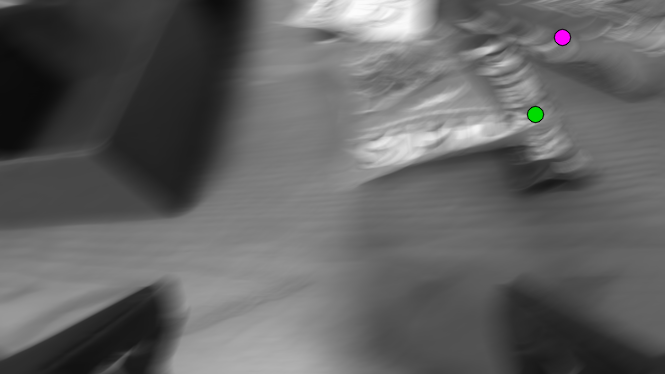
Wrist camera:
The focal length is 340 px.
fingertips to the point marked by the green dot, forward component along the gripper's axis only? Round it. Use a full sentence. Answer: Depth-wise, along the approach, the point marked by the green dot lies in front of the fingers by 0.13 metres.
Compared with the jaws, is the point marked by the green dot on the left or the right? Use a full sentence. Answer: To bring the tool in line with the point marked by the green dot, nudge it right.
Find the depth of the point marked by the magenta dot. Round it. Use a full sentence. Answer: Relative to the camera, the point marked by the magenta dot sits at a depth of 0.23 metres.
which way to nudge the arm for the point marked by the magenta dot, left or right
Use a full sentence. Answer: Relative to the gripper, the point marked by the magenta dot is on the right.
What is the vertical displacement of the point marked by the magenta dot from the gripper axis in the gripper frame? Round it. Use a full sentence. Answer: In the wrist view, the vertical jog that puts the tool tip in line with the point marked by the magenta dot is 0.07 metres up.
